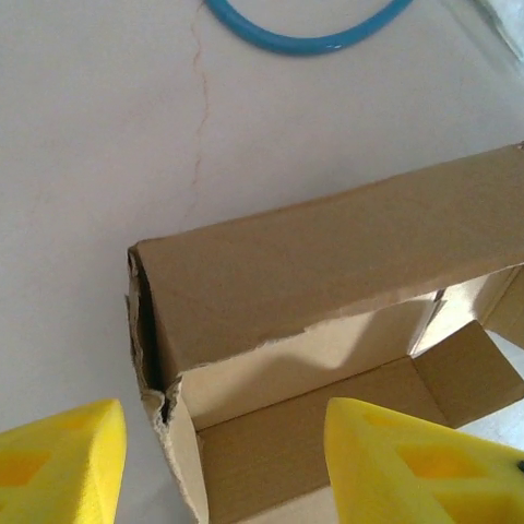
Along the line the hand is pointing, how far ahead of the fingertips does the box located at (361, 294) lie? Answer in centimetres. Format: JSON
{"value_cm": 3}
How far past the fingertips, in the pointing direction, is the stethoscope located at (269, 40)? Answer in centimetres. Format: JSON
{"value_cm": 20}
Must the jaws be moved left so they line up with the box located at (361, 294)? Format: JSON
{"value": false}
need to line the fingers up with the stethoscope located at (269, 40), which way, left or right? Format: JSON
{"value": "right"}
